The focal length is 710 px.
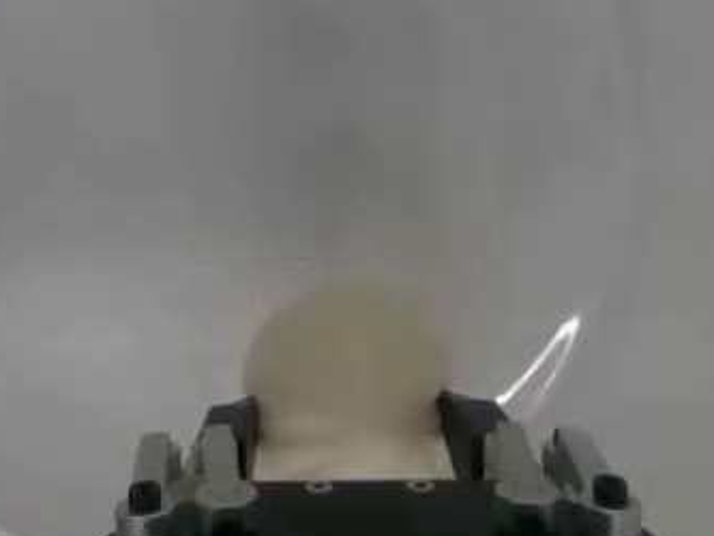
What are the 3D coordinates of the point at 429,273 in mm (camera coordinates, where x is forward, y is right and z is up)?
(285, 28, -2)

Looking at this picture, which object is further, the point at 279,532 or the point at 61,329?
the point at 61,329

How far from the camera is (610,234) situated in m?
0.304

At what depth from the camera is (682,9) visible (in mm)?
306

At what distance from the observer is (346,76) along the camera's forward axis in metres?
0.263

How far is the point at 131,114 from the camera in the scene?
0.244m

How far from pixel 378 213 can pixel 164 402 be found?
0.108 m

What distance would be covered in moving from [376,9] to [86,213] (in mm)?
129

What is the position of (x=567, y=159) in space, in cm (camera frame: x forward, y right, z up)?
(29.0, 8.4, 4.4)

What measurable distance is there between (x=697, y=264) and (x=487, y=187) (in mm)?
114

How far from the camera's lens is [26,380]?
24.6cm

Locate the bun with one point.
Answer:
[348, 371]

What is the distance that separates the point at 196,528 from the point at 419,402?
0.101 m

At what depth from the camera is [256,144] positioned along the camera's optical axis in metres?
0.258

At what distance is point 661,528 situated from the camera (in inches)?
13.55

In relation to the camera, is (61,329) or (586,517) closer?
(586,517)

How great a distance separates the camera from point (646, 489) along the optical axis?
1.111 ft

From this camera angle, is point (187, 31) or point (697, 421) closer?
point (187, 31)
